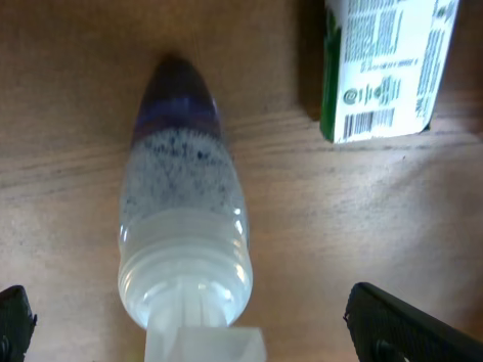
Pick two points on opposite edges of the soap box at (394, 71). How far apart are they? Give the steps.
Physical span ~ 5.8 cm
Opposite edges: (325, 68), (441, 73)
Apparent span = sqrt((441 - 325)**2 + (73 - 68)**2) = 116 px
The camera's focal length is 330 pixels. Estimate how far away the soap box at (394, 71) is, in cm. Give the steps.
Depth = focal length * physical span / apparent span = 330 * 5.8 / 116 = 16.5 cm
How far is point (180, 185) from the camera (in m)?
0.102
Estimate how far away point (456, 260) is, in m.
0.276
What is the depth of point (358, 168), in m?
0.225
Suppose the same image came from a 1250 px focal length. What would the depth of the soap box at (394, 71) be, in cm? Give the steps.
Depth = focal length * physical span / apparent span = 1250 * 5.8 / 116 = 62.5 cm
